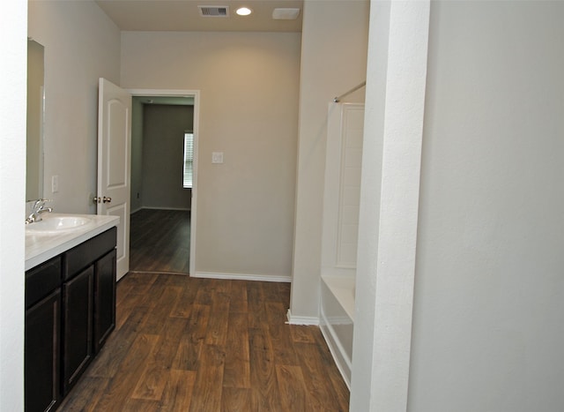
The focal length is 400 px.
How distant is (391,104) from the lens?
101cm

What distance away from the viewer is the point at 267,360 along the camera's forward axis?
2.58m

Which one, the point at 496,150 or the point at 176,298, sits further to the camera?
the point at 176,298

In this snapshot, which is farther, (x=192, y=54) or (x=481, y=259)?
(x=192, y=54)

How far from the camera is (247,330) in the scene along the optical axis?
3.04 m

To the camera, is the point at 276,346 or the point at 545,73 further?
the point at 276,346

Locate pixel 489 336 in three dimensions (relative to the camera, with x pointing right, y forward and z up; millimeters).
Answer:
(589, 1126, -370)

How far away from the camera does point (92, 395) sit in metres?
2.09

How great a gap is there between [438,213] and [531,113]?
39 centimetres

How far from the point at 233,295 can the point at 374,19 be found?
10.4 ft

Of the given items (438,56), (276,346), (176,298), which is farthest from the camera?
(176,298)

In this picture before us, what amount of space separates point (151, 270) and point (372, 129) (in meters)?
3.96

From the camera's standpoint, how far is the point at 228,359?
256 cm

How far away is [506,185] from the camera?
43.8 inches

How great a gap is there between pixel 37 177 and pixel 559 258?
2.91 metres

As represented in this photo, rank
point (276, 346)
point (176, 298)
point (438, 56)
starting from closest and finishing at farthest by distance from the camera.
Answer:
point (438, 56), point (276, 346), point (176, 298)

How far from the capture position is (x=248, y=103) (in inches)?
167

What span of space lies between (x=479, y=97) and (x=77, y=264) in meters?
1.96

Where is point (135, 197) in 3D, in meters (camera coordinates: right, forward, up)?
(-3.37, 9.10, 0.20)

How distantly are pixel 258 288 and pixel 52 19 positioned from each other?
2.89 m

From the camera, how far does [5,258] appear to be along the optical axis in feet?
2.93

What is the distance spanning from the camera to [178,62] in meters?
4.23

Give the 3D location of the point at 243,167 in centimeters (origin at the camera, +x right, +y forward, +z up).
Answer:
(-42, 432, 42)
